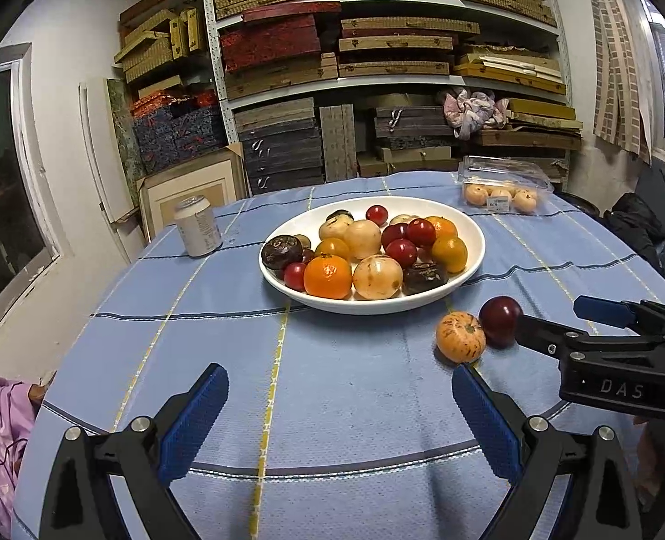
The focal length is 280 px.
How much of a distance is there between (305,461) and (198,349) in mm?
159

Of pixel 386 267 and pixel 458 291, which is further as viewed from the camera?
pixel 458 291

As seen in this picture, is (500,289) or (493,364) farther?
(500,289)

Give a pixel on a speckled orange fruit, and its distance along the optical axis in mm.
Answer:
(461, 336), 182 mm

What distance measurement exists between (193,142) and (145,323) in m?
1.338

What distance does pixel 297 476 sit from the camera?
5.51 inches

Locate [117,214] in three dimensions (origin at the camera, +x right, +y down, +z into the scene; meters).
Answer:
(-1.143, -0.311, 1.148)

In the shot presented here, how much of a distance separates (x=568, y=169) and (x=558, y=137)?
9.95 inches

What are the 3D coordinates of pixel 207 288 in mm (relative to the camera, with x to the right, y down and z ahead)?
(-163, 23, 339)

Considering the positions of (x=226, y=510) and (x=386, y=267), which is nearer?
(x=226, y=510)

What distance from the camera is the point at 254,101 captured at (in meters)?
1.127

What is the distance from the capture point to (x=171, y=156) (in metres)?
1.293

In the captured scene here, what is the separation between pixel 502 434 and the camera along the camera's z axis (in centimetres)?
6.1

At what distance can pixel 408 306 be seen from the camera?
8.68 inches

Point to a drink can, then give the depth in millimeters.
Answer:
(197, 225), 398 millimeters

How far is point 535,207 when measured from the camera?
0.395 metres

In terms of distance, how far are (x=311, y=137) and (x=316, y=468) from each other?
4.445 ft

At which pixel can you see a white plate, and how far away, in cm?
[474,238], 28.8 cm

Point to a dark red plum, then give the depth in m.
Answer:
(499, 315), 0.190 m

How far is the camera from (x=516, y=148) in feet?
3.654

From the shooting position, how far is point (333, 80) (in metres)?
1.081
